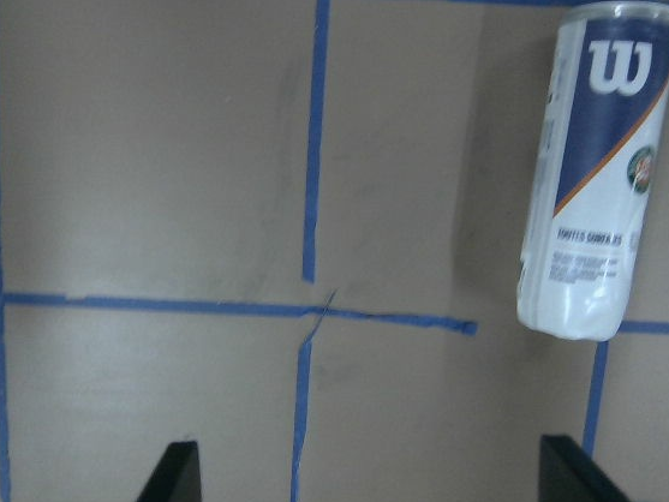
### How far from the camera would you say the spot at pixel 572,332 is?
About 0.375 metres.

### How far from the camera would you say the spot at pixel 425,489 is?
About 0.470 metres.

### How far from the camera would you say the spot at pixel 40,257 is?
About 0.431 metres.

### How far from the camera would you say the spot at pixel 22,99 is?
About 0.410 metres.

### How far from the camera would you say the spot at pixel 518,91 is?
About 0.418 metres.

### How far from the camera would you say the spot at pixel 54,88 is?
About 0.409 metres.

